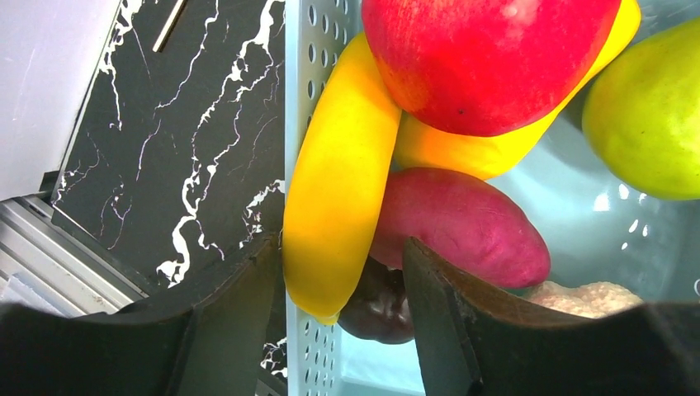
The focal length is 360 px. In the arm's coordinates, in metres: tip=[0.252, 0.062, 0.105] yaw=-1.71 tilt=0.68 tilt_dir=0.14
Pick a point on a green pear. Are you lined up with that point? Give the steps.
Green pear: at (642, 101)
Spot straight below the gripper: (337, 243)
Error right in the picture ≈ 0.114 m
Error up in the picture ≈ 0.057 m
Picture right, in the arm's axes = (cos(yaw), sin(yaw)) = (cos(-1.71), sin(-1.71)) = (-0.139, -0.990)
Picture up, in the arm's axes = (-sin(yaw), cos(yaw)) = (0.990, -0.139)
Move = error right * picture right + error up * picture up = 0.114 * (-0.139, -0.990) + 0.057 * (0.990, -0.139) = (0.041, -0.121) m
Target = tip + move = (0.252, 0.062) + (0.041, -0.121) = (0.293, -0.059) m
Distance to move = sqrt(0.041^2 + (-0.121)^2) = 0.128 m
Lined up (within 0.02 m)? 0.128 >= 0.02, so no
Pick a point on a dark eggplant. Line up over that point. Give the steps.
Dark eggplant: at (375, 315)
Spot straight below the gripper: (337, 243)
Error right in the picture ≈ 0.012 m
Error up in the picture ≈ -0.049 m
Picture right, in the arm's axes = (cos(yaw), sin(yaw)) = (cos(-1.71), sin(-1.71)) = (-0.139, -0.990)
Picture up, in the arm's axes = (-sin(yaw), cos(yaw)) = (0.990, -0.139)
Move = error right * picture right + error up * picture up = 0.012 * (-0.139, -0.990) + (-0.049) * (0.990, -0.139) = (-0.050, -0.005) m
Target = tip + move = (0.252, 0.062) + (-0.050, -0.005) = (0.202, 0.057) m
Distance to move = sqrt((-0.050)^2 + (-0.005)^2) = 0.050 m
Already lined up (within 0.02 m)? 0.050 >= 0.02, so no
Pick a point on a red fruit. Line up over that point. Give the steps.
Red fruit: at (484, 61)
Spot straight below the gripper: (337, 243)
Error right in the picture ≈ 0.048 m
Error up in the picture ≈ 0.066 m
Picture right, in the arm's axes = (cos(yaw), sin(yaw)) = (cos(-1.71), sin(-1.71)) = (-0.139, -0.990)
Picture up, in the arm's axes = (-sin(yaw), cos(yaw)) = (0.990, -0.139)
Move = error right * picture right + error up * picture up = 0.048 * (-0.139, -0.990) + 0.066 * (0.990, -0.139) = (0.059, -0.057) m
Target = tip + move = (0.252, 0.062) + (0.059, -0.057) = (0.311, 0.005) m
Distance to move = sqrt(0.059^2 + (-0.057)^2) = 0.082 m
Already lined up (within 0.02 m)? 0.082 >= 0.02, so no
